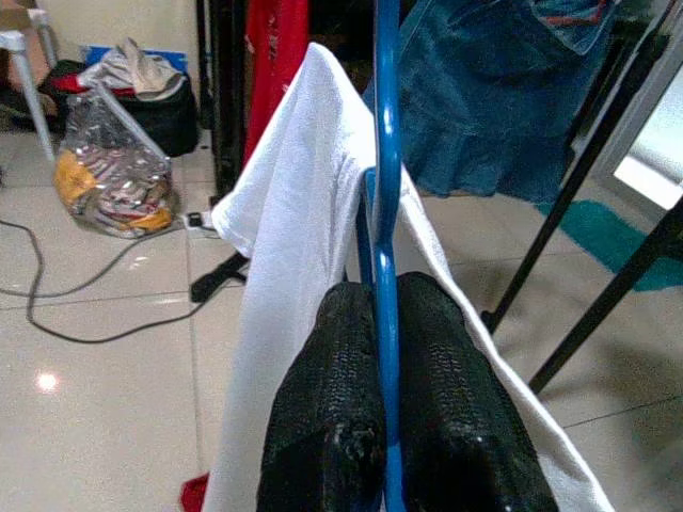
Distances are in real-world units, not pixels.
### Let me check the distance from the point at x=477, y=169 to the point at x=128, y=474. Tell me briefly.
Somewhere around 803 millimeters.

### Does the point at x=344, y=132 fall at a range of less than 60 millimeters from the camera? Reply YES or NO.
NO.

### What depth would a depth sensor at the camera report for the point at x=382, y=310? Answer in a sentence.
The point at x=382, y=310 sits about 78 millimeters away.

